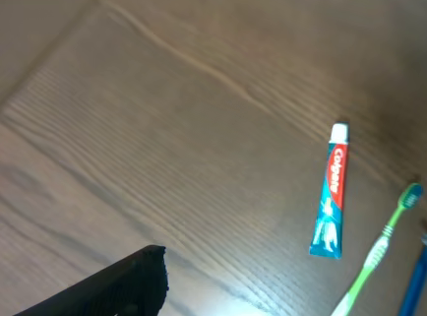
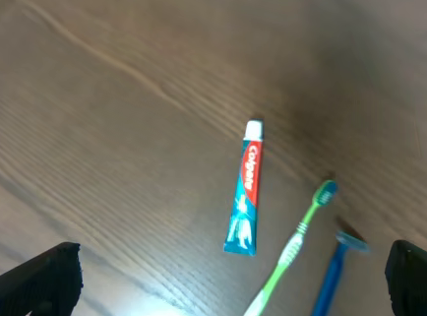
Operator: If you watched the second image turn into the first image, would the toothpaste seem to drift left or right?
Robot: right
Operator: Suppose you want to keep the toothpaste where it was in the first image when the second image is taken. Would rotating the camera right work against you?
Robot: yes
